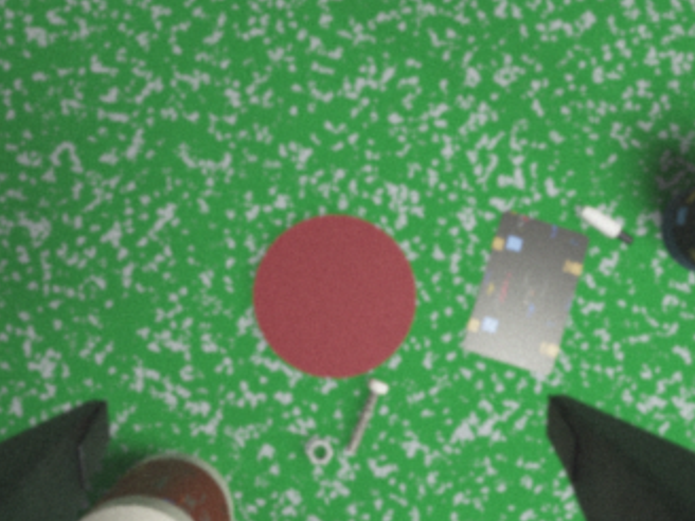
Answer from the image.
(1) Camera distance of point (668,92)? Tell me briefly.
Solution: 454mm.
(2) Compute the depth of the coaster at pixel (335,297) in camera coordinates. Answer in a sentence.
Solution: It's roughly 436mm from the lens.
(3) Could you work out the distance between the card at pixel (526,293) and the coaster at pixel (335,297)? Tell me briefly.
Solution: Around 112mm, point to point.
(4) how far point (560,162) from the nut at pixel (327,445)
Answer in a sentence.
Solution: That's roughly 216mm.
